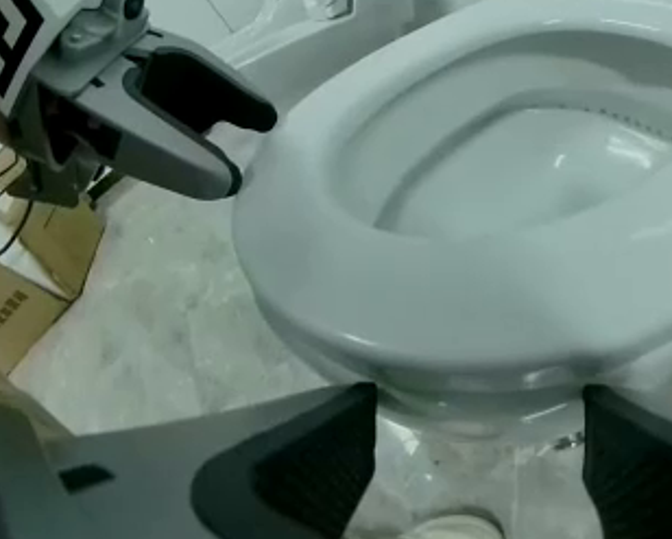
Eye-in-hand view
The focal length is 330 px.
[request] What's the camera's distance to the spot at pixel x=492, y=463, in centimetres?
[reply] 43.2 cm
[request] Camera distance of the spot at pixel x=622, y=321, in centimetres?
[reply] 6.3 cm
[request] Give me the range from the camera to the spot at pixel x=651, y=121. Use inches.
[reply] 9.0 in
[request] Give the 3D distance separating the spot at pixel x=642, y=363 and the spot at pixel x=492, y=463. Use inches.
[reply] 18.9 in
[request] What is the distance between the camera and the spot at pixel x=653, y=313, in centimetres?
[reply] 5.9 cm
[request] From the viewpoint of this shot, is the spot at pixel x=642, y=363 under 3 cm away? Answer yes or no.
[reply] no
